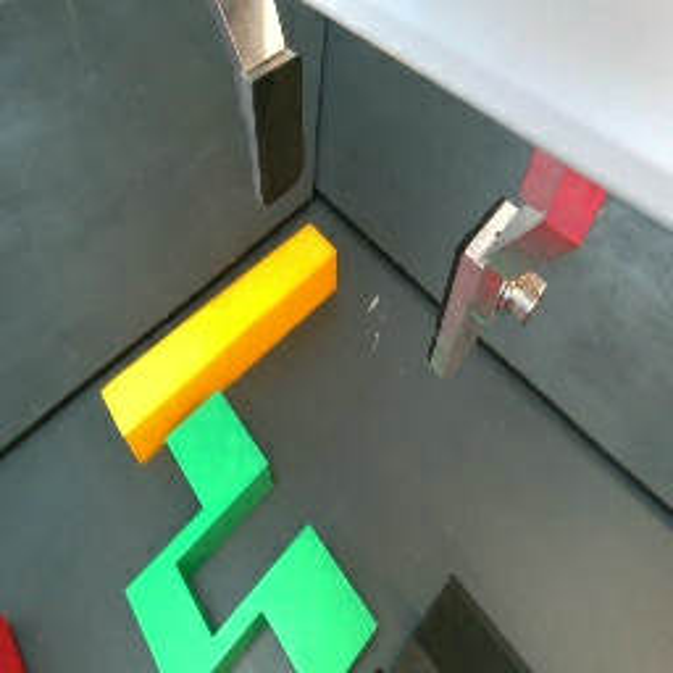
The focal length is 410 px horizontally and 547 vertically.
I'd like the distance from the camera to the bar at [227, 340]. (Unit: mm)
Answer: The z-distance from the camera to the bar at [227, 340] is 315 millimeters.
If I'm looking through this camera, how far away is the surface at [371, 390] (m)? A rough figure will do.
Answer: Seen from the camera, the surface at [371, 390] lies at a depth of 0.34 meters.
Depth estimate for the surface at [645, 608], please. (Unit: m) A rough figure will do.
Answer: The range from the camera to the surface at [645, 608] is 0.27 meters.
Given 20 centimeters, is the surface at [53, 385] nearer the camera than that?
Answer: no
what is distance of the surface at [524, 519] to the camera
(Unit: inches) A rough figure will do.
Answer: From where the picture was taken, the surface at [524, 519] is about 11 inches away.
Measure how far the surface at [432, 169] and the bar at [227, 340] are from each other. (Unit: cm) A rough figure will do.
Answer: Measured in 3D, the distance from the surface at [432, 169] to the bar at [227, 340] is 22 centimeters.
